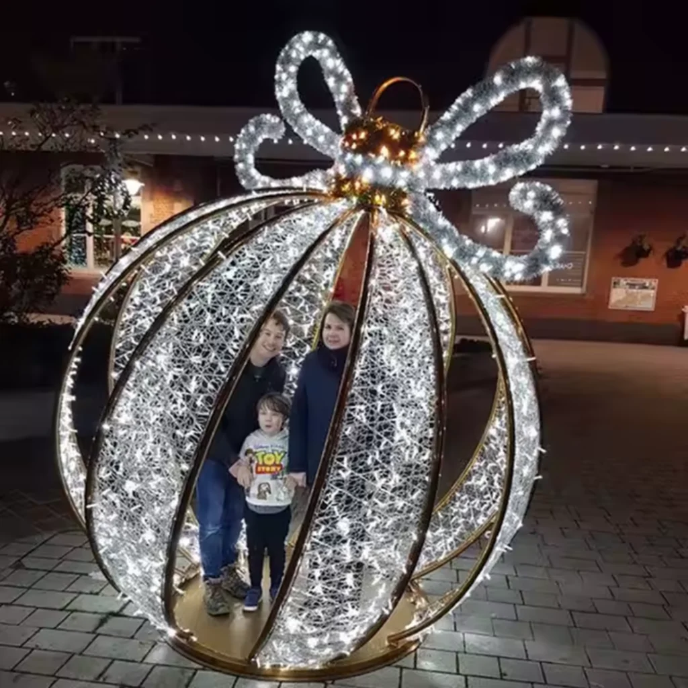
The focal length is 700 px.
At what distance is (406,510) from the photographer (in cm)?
276

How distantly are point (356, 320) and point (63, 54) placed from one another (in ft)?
42.0

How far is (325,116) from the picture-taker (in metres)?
9.74

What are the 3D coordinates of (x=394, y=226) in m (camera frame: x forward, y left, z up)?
(2.86, -0.20, 0.48)

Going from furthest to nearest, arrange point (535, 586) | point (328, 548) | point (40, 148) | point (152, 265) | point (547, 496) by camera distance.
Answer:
point (40, 148), point (547, 496), point (535, 586), point (152, 265), point (328, 548)

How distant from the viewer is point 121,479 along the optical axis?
286 cm

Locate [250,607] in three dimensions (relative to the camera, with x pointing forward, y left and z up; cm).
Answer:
(334, 45, -126)

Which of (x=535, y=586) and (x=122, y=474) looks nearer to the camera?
(x=122, y=474)

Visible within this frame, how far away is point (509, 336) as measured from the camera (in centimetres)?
303

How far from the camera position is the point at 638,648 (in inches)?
133

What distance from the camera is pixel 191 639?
3.11 m

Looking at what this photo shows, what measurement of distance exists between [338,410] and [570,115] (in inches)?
56.4

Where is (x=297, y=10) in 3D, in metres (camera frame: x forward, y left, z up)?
(13.33, 0.89, 6.37)

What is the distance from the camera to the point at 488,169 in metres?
2.82

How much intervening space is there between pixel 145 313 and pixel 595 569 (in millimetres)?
3031

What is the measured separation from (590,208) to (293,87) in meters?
11.6

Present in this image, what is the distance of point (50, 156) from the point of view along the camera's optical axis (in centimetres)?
935

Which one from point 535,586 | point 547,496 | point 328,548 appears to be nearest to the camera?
point 328,548

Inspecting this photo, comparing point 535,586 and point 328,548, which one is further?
point 535,586

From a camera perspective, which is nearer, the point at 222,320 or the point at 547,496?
the point at 222,320

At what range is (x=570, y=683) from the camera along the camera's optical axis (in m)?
3.08

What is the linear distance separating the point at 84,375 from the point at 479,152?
240 inches

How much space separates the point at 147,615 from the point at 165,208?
38.0ft
